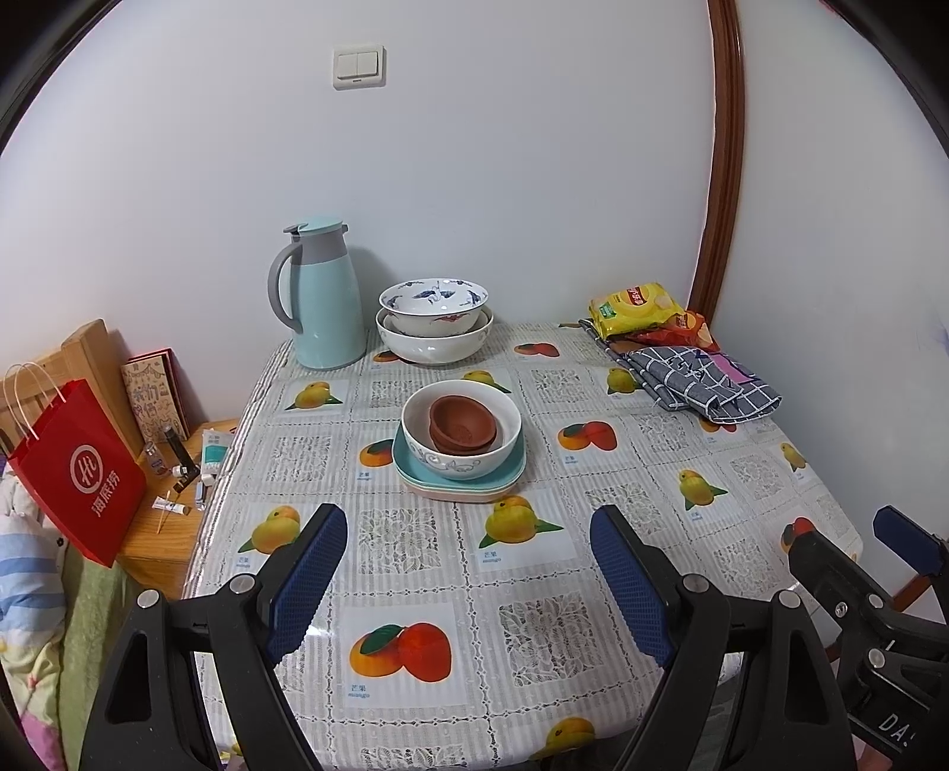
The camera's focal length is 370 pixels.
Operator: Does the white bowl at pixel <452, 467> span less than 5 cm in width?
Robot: no
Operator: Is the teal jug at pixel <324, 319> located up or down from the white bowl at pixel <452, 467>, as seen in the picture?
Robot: up
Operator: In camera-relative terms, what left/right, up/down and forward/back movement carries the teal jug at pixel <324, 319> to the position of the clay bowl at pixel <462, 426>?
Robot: right by 22.0 cm, down by 16.1 cm, back by 13.0 cm
